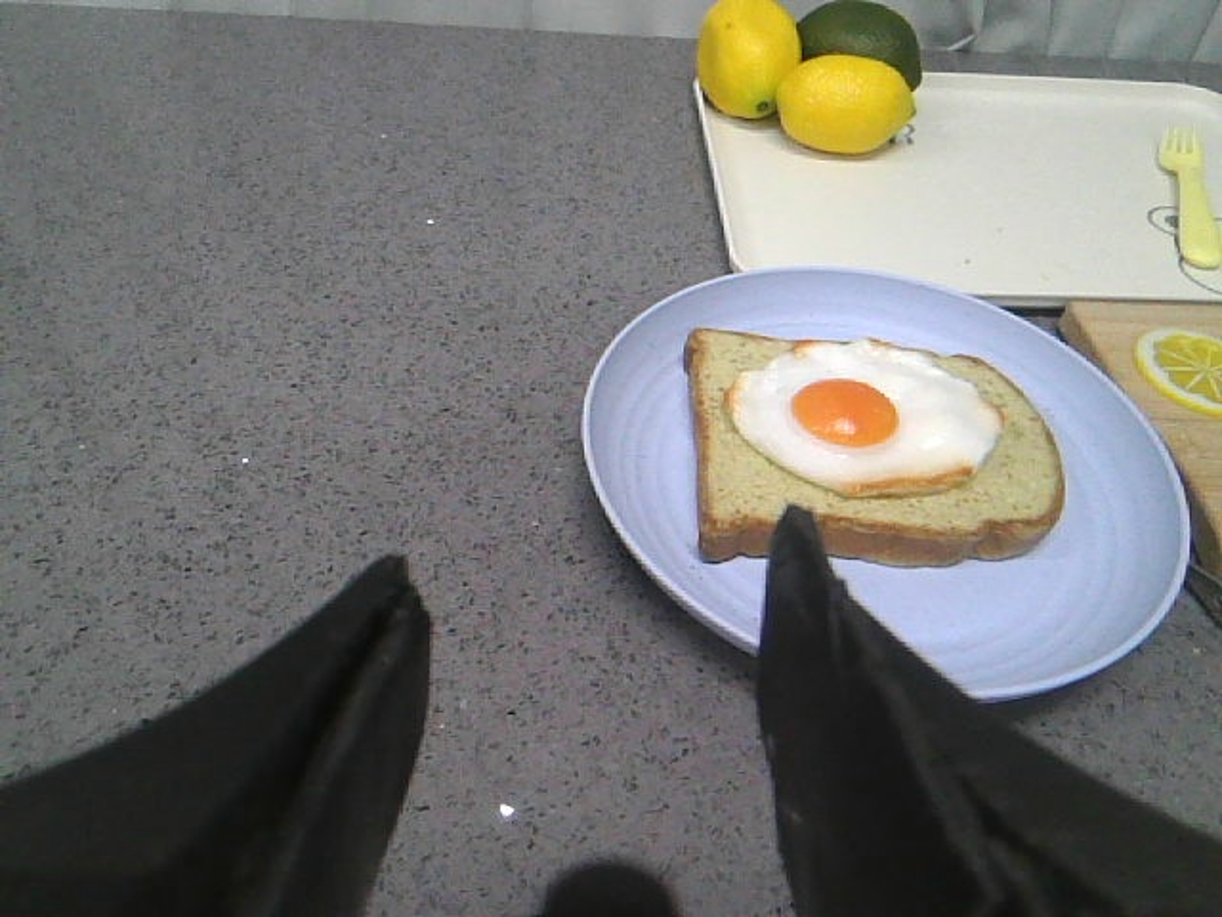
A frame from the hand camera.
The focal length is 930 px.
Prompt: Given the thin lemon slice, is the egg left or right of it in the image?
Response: left

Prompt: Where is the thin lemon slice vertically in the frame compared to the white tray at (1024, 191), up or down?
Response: down

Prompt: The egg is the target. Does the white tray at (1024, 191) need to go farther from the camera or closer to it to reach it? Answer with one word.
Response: closer

